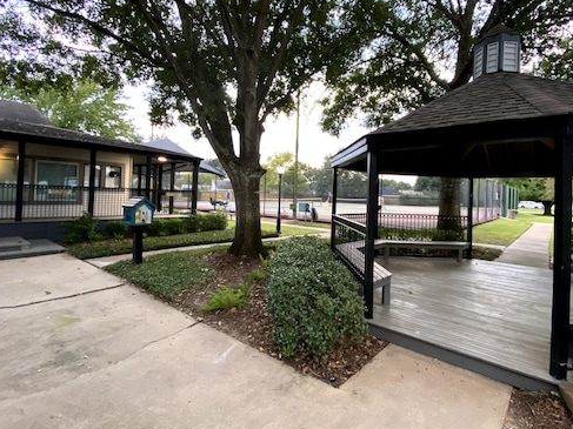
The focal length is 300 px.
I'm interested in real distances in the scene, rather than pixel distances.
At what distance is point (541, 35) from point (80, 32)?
13398 mm

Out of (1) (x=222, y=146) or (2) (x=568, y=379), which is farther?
(1) (x=222, y=146)

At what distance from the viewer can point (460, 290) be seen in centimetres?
524

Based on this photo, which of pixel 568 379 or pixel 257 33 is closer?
pixel 568 379

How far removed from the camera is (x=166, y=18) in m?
8.04

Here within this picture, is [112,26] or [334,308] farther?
[112,26]

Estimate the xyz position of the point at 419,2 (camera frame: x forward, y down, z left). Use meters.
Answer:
(9.24, -7.20, -4.54)

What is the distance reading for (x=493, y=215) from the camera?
23284mm

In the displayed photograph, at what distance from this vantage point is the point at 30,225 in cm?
994

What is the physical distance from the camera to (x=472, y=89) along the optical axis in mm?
4352

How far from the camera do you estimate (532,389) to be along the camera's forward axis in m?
2.81

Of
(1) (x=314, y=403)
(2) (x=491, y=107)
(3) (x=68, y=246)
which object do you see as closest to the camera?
(1) (x=314, y=403)

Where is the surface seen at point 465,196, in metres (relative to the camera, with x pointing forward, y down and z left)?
(27.55, -1.78, -17.43)

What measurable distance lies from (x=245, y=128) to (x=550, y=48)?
32.1 feet

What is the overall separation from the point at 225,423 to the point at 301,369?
969 mm

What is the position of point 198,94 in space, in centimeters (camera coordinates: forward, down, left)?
(686, -279, 199)

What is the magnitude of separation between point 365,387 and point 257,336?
1531 mm

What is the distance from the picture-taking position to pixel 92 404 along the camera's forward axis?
9.35 feet

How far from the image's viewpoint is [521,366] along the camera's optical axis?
2.93 meters

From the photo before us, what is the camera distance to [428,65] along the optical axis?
9.37m

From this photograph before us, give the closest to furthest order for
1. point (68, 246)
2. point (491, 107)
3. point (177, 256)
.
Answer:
1. point (491, 107)
2. point (177, 256)
3. point (68, 246)

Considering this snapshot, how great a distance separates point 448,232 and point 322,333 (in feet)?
24.1

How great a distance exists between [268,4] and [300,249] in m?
5.19
